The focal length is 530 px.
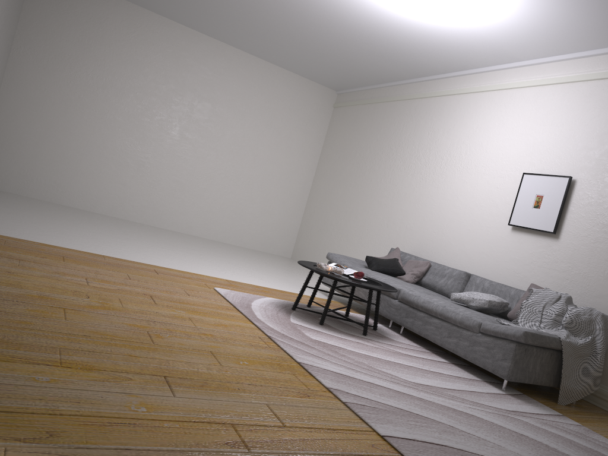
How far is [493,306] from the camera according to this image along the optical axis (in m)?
4.67

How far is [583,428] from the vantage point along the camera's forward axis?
11.5 ft

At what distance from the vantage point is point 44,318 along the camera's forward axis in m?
2.67

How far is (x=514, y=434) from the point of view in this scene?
2942 mm

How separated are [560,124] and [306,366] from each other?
386 cm

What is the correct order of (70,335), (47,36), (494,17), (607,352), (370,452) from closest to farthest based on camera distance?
1. (370,452)
2. (70,335)
3. (607,352)
4. (494,17)
5. (47,36)

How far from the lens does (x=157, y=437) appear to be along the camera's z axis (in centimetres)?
180

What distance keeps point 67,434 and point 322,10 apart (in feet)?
18.2

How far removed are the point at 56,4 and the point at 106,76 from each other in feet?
3.73

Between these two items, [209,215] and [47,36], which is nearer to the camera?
[47,36]

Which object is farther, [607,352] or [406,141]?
[406,141]

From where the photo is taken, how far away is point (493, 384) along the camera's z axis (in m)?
4.03

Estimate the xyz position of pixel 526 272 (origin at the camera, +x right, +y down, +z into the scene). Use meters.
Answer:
(2.03, 0.44, 5.29)

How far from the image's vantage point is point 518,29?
5199 mm

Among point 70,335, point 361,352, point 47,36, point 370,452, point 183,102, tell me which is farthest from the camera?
point 183,102

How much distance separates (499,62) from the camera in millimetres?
6178

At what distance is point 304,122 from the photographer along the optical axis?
9549mm

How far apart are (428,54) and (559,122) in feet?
6.41

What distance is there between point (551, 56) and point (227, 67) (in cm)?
519

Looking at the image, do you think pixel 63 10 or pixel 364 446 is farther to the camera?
pixel 63 10

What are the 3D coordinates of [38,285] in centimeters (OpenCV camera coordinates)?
(-176, 35, 322)

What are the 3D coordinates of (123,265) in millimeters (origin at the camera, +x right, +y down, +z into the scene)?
(-1769, 320, 4611)

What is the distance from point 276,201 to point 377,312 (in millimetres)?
5029
